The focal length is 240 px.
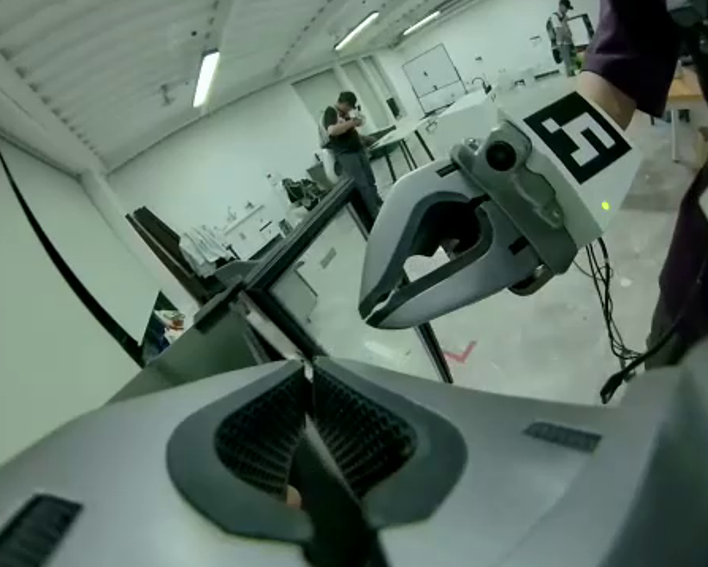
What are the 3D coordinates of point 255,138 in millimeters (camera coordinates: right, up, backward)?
(-1807, 2742, -3737)

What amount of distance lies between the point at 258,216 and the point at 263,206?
0.693 feet

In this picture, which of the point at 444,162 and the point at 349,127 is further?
the point at 349,127

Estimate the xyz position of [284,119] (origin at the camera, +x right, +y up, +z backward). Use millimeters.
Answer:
(-1334, 3336, -4007)

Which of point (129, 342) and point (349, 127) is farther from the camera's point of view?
point (349, 127)

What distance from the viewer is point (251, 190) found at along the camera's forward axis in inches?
152.31

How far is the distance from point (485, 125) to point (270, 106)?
3.984 meters

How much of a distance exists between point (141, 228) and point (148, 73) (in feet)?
6.395

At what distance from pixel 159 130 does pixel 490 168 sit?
4.682m

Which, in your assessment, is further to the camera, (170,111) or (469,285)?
(170,111)

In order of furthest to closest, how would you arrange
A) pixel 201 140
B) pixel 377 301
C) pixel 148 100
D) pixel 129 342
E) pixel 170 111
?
pixel 201 140 → pixel 170 111 → pixel 148 100 → pixel 129 342 → pixel 377 301

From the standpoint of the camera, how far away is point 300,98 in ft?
13.550

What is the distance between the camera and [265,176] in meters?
3.981

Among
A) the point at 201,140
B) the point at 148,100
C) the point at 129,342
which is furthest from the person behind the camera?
the point at 201,140

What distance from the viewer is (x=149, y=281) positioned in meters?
2.223

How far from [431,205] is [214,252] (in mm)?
3176

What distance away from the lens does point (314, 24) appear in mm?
2484

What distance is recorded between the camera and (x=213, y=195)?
11.377ft

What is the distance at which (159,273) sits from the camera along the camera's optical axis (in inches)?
98.60

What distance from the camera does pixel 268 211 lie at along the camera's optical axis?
4.121m

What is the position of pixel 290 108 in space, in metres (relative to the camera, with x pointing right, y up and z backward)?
(-1.223, 3.657, -4.048)

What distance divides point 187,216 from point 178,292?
1.430 m

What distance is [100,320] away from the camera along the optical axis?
978 millimetres
